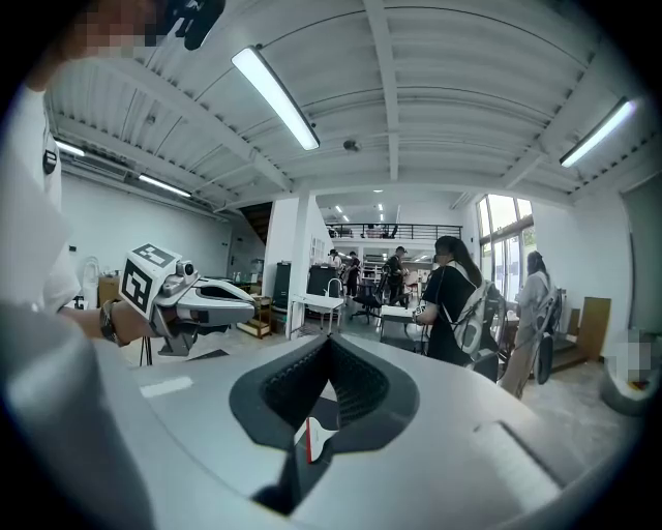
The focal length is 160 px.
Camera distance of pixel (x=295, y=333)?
Roughly 2.51m from the viewpoint.

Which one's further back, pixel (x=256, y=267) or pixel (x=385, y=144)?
Pixel (x=256, y=267) lies farther out.

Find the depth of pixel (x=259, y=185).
It's 3.05m away.

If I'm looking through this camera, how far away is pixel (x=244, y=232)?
4.82m from the camera.

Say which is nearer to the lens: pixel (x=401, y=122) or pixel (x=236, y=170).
I'd say pixel (x=401, y=122).

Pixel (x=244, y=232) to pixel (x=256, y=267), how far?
It's about 1.47m.

